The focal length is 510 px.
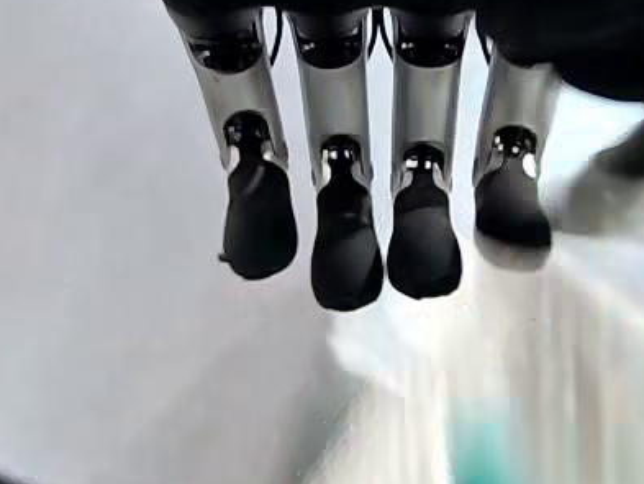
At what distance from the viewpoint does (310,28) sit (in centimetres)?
11.2

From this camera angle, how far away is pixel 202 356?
90.6 cm

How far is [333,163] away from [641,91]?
3.12 inches

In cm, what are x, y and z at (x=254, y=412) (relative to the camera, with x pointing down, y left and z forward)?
(28.9, 11.0, 90.8)

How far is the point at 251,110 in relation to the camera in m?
0.112

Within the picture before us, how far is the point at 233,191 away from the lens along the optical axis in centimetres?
10.7

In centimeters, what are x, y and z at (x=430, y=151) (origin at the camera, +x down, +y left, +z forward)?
(-2.2, -2.7, 12.4)

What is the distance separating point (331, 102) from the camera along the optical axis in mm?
132

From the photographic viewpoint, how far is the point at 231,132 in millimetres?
113

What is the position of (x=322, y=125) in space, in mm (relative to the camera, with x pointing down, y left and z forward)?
(-31, 0, 136)

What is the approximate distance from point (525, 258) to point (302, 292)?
0.760 meters

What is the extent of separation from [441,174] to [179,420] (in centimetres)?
92.4

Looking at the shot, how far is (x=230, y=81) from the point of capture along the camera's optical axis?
108 millimetres

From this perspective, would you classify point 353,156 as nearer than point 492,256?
No

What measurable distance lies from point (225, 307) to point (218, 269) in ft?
0.211

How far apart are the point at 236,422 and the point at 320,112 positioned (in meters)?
0.868

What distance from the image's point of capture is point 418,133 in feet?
0.408

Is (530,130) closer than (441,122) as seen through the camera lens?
Yes

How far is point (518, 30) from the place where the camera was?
2.37 inches

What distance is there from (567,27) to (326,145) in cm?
8.5
